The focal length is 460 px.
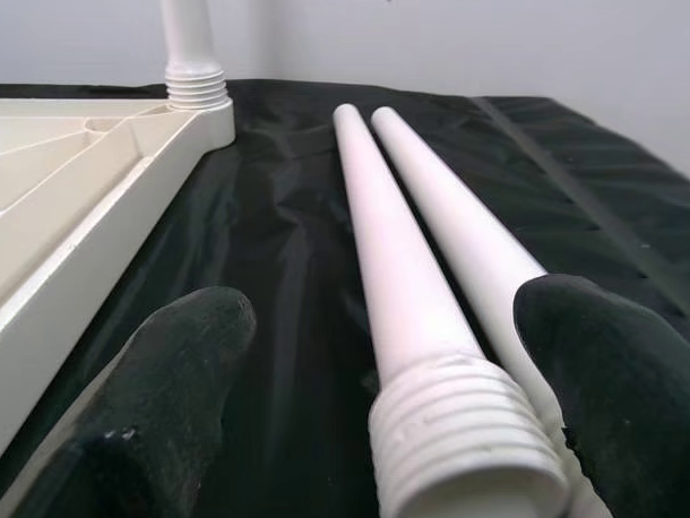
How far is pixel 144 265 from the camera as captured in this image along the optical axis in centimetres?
20.6

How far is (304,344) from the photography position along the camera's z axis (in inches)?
6.64

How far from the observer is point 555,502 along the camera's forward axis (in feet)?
0.307

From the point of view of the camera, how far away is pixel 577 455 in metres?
0.076

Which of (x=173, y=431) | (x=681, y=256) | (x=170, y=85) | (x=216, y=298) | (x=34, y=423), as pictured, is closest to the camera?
(x=173, y=431)

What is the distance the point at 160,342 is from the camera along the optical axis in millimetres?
71

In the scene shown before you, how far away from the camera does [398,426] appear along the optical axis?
104 millimetres

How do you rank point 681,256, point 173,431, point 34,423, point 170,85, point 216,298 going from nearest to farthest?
point 173,431 → point 216,298 → point 34,423 → point 681,256 → point 170,85

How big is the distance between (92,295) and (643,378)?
181 millimetres

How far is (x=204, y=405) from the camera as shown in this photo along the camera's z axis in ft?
0.228

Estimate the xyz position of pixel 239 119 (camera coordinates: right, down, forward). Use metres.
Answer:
(-0.088, -0.116, 0.378)

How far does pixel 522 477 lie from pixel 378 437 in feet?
0.106

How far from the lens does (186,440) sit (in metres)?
0.064

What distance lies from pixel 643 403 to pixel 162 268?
0.613 ft

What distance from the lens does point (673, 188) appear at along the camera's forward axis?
0.302 metres

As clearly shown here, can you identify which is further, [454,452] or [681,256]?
[681,256]

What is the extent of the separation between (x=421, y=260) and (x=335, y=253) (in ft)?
0.202

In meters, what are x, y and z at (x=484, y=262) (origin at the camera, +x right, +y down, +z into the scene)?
(0.053, 0.001, 0.174)

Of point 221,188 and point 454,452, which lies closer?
point 454,452

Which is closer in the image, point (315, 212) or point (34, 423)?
point (34, 423)

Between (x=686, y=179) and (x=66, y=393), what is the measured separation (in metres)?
0.378

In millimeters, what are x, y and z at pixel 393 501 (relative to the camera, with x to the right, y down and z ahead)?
(10, 49, 92)

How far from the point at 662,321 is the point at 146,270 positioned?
189mm
